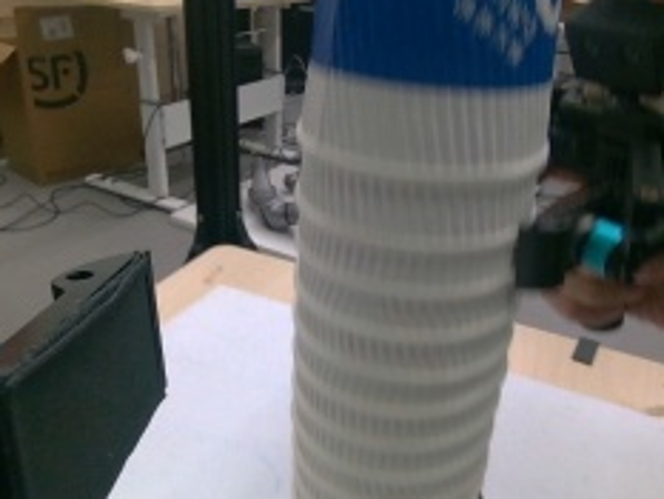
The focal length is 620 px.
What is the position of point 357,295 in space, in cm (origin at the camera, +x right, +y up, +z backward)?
(0.8, -1.4, -18.5)

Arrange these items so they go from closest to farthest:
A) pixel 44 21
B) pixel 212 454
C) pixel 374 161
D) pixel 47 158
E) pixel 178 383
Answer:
pixel 374 161 < pixel 212 454 < pixel 178 383 < pixel 44 21 < pixel 47 158

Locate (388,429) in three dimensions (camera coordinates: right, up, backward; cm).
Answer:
(1.9, -6.0, -20.4)

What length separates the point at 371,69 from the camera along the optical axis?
0.520 feet

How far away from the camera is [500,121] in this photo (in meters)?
0.161

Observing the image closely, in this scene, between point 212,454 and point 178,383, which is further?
point 178,383

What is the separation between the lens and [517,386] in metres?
0.550

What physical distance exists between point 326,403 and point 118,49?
8.539 feet

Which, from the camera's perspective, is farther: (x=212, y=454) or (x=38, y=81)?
(x=38, y=81)

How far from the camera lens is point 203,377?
0.544 m

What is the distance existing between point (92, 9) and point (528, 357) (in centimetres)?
233.7

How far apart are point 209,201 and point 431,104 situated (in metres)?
1.349

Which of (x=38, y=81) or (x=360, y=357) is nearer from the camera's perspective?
(x=360, y=357)

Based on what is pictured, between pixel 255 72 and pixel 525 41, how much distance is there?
2732 mm

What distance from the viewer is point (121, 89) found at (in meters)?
2.599

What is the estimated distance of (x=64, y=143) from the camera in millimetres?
2530

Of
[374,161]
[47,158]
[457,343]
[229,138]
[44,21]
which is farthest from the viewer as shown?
[47,158]

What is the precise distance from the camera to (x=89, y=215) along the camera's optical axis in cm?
229.5

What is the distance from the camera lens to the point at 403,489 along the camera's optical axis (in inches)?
8.38

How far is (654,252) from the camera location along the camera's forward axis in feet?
0.581

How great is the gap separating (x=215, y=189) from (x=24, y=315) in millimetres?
701

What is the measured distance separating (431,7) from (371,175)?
0.146 feet

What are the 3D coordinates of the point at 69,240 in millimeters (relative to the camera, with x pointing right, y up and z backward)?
(-872, 26, -2124)
